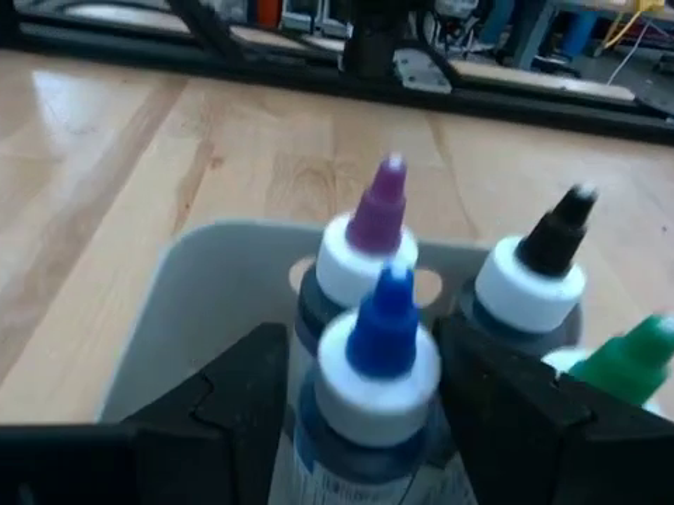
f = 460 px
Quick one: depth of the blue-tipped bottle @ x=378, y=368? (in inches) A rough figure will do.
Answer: Roughly 4 in.
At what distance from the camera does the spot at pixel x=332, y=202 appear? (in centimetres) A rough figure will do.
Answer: I'd say 32 cm.
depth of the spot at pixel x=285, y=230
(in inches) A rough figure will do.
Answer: It's roughly 6 in from the lens.
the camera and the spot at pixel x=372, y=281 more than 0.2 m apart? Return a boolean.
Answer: False
